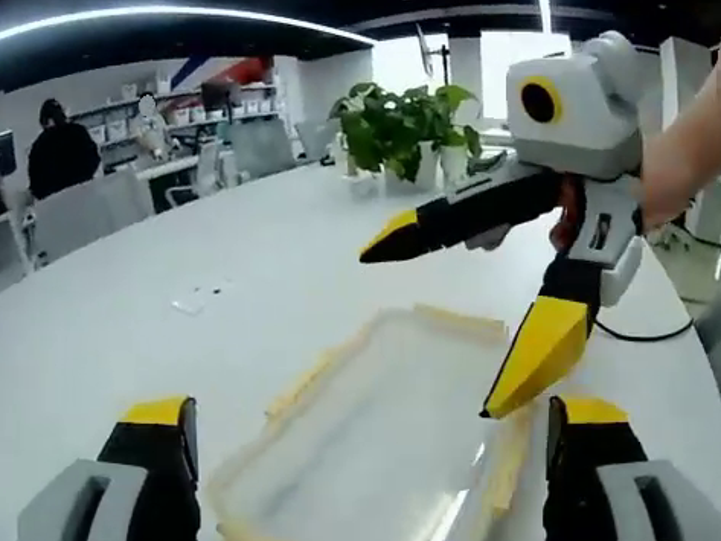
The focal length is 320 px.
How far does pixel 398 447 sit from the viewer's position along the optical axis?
194 millimetres

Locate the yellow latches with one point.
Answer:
[308, 381]

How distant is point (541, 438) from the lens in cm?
17.6

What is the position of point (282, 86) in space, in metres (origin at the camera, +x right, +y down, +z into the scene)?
(-1.649, -3.685, 5.650)

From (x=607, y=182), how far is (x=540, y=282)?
0.838 feet

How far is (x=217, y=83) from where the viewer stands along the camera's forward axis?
3.318 metres

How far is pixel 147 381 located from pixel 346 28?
6306 millimetres

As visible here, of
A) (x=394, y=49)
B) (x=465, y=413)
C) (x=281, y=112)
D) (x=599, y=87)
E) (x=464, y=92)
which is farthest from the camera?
(x=281, y=112)

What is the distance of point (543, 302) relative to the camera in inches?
4.15

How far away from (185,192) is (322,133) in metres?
1.928

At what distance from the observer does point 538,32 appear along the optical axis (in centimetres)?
379.2

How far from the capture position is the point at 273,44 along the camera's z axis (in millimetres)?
4909

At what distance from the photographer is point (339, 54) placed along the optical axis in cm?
544.5

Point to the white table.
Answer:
[107, 339]

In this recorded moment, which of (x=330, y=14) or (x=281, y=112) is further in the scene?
(x=281, y=112)

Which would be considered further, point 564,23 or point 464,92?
point 564,23

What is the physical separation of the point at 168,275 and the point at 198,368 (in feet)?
0.835

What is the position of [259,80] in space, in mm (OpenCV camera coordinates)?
(-2053, -3671, 5321)

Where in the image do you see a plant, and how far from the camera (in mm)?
(404, 125), 655 mm

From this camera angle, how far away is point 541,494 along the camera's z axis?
0.138m
